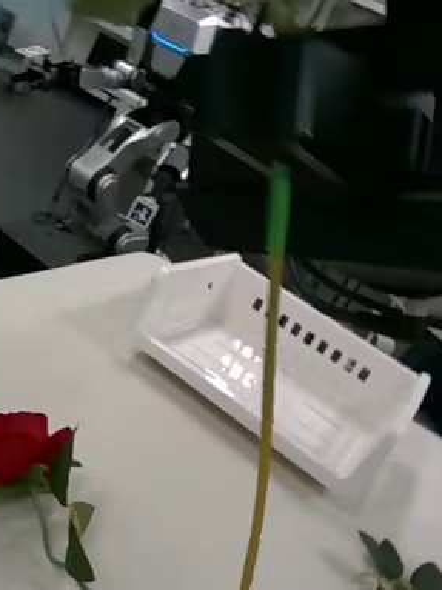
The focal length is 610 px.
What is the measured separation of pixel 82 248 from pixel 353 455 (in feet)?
6.54

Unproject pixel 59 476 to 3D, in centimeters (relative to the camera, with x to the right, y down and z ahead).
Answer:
(-13.1, 14.8, 47.6)

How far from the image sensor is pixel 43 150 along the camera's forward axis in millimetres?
4311

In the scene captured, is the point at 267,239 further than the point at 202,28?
No

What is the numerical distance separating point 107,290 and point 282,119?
840 mm

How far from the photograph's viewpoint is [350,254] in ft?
0.59

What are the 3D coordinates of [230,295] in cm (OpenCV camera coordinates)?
(1.4, 0.1, 100.9)

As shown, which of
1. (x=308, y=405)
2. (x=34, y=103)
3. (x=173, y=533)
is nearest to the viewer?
(x=173, y=533)

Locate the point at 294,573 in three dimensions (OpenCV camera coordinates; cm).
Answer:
(7.2, 27.3, 58.6)

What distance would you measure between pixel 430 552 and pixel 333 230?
26.57 inches

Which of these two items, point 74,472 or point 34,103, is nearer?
point 74,472

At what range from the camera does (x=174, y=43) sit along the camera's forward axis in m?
2.19

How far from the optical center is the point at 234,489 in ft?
2.16

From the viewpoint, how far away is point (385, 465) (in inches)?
34.06

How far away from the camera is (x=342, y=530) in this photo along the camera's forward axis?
682mm

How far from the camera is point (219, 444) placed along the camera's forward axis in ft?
2.36

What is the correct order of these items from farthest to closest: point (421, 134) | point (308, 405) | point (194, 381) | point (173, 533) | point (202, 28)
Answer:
point (202, 28), point (308, 405), point (194, 381), point (173, 533), point (421, 134)

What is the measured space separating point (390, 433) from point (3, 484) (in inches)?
17.29

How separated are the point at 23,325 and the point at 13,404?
0.16m

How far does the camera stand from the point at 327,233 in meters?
0.18

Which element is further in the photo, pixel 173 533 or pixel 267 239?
pixel 173 533

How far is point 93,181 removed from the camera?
85.49 inches

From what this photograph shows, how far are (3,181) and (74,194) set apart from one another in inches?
54.70
